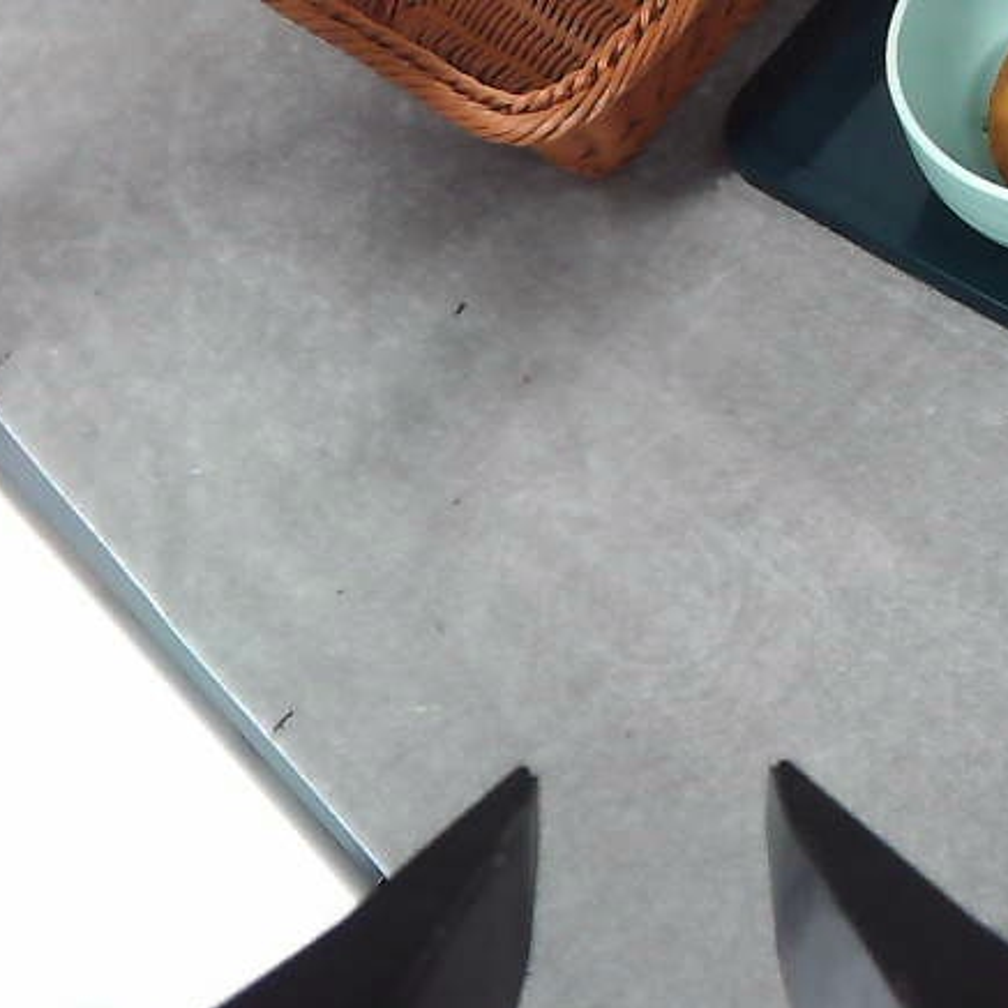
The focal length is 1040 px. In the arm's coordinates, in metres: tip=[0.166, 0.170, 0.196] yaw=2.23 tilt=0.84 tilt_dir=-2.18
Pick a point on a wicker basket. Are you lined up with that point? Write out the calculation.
Wicker basket: at (600, 104)
Spot straight below the gripper: (849, 924)
Offset right in the image ≈ -0.051 m
Offset up in the image ≈ 0.230 m
Image right, in the arm's axes = (cos(yaw), sin(yaw)) = (cos(2.23), sin(2.23)) = (-0.612, 0.790)
Image up, in the arm's axes = (-sin(yaw), cos(yaw)) = (-0.790, -0.612)
Move = offset right × image right + offset up × image up = -0.051 × (-0.612, 0.790) + 0.230 × (-0.790, -0.612) = (-0.150, -0.181) m
Goal = tip + move = (0.166, 0.170) + (-0.150, -0.181) = (0.016, -0.011) m
Length of the move = √((-0.150)² + (-0.181)²) = 0.235 m
Lined up (within 0.02 m)? 0.235 ≥ 0.02, so no
